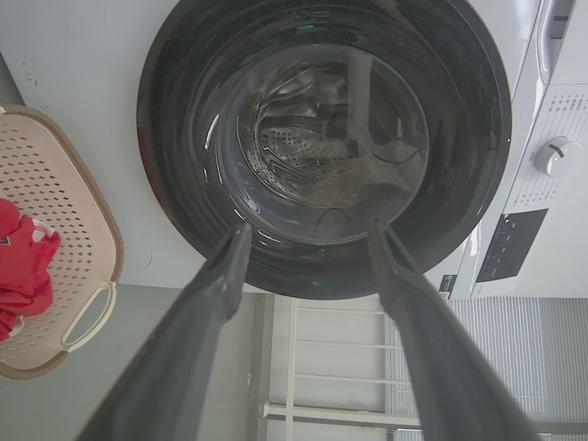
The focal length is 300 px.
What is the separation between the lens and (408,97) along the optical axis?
0.39 m

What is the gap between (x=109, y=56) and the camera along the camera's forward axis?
1.353ft

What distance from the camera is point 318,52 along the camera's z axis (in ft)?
1.26

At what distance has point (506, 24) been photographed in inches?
12.70

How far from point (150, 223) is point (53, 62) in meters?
0.28

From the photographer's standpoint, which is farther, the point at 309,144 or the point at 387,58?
the point at 309,144

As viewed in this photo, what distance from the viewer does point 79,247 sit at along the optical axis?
524 millimetres

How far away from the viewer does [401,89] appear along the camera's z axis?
15.10 inches

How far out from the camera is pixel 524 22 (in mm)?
318

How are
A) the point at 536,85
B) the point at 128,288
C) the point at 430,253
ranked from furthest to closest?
1. the point at 128,288
2. the point at 430,253
3. the point at 536,85

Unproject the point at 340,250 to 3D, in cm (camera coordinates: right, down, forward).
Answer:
(7.8, 5.2, 51.3)

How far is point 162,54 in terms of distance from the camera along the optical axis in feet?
1.21

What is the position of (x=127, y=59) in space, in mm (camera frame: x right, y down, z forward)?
(-227, -219, 412)

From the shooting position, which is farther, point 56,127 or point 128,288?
point 128,288

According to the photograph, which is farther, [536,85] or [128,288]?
[128,288]

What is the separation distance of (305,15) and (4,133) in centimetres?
41.0

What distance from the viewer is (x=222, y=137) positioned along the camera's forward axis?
0.46 m

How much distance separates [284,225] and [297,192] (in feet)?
0.21

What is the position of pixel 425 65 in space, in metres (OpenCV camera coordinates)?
(0.157, -0.185, 0.343)

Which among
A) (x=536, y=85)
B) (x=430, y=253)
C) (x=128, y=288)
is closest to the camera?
(x=536, y=85)

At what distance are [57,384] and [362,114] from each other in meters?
0.73

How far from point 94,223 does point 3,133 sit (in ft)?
0.56

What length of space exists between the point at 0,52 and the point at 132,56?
235 millimetres
